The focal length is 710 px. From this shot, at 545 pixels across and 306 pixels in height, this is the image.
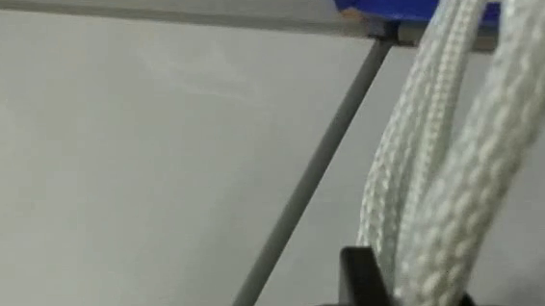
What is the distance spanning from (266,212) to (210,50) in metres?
0.104

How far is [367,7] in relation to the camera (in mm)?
294

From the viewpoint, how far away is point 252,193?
0.846ft

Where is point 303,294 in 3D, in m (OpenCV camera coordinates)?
(0.010, 0.045, 0.222)

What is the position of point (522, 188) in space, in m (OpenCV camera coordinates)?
(0.080, 0.011, 0.226)

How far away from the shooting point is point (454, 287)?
0.138m

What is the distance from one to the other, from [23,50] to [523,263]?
0.273 m

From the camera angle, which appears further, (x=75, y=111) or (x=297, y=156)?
(x=75, y=111)

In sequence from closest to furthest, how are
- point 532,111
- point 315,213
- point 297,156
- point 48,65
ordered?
point 532,111, point 315,213, point 297,156, point 48,65

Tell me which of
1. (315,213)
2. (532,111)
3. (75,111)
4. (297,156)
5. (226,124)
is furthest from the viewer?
(75,111)

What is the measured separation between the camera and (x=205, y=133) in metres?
0.287

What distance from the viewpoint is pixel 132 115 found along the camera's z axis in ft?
1.009

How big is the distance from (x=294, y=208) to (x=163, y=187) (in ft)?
0.184

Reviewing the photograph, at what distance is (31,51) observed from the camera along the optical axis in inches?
14.42

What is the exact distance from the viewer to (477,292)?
207 millimetres

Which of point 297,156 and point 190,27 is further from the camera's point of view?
point 190,27

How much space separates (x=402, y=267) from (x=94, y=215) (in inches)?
6.30

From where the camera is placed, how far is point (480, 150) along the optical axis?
0.134 m

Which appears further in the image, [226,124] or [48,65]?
[48,65]

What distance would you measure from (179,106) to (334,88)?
2.65 inches

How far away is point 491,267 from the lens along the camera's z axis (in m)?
0.211

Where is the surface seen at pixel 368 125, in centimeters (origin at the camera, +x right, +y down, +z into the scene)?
(3.6, -1.0, 26.4)

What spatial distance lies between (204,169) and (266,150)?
0.082ft
